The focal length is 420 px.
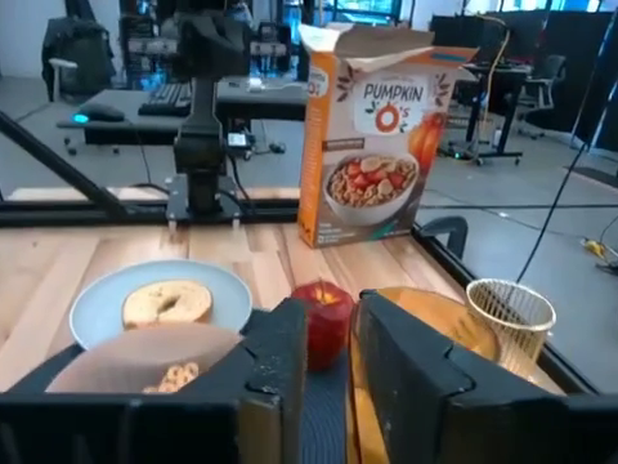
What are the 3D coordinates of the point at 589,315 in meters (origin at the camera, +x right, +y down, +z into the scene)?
(1.348, 0.400, 2.016)

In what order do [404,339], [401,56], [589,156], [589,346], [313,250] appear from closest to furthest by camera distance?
[404,339] → [401,56] → [313,250] → [589,346] → [589,156]

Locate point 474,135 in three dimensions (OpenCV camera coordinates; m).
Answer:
(1.818, -1.054, 4.614)

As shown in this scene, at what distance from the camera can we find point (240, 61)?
16.14 inches

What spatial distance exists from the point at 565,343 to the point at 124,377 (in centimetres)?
196.8

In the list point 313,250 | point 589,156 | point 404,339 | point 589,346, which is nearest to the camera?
point 404,339

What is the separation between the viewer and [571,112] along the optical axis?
16.808ft

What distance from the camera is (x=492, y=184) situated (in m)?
3.77

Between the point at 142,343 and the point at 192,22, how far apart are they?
0.31 meters

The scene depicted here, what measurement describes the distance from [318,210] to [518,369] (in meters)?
0.35

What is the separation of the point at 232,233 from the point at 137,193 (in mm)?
237

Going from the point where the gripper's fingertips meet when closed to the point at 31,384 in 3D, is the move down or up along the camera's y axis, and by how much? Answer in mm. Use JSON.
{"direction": "down", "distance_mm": 124}

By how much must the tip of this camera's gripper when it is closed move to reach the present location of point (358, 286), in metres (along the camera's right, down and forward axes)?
(0.062, 0.058, 0.479)

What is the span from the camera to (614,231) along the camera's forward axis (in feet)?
9.84

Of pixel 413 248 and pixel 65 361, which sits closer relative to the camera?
pixel 65 361

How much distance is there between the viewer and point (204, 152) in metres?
0.66

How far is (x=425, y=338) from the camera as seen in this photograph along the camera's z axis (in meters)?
0.08

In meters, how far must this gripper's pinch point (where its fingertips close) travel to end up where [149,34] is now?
0.44

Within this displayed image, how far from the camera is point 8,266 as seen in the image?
1.826ft

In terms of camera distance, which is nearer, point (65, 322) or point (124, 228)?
point (65, 322)

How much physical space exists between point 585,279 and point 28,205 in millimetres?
2630

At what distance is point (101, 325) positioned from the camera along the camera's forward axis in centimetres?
44.1

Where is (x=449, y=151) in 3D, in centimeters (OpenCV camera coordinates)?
(150.7, -86.0, 448.6)

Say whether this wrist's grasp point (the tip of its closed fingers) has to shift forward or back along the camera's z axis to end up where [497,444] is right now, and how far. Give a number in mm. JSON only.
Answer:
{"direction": "back", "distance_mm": 59}

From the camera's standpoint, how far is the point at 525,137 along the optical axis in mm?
5541

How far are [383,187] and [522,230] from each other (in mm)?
2598

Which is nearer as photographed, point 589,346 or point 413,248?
point 413,248
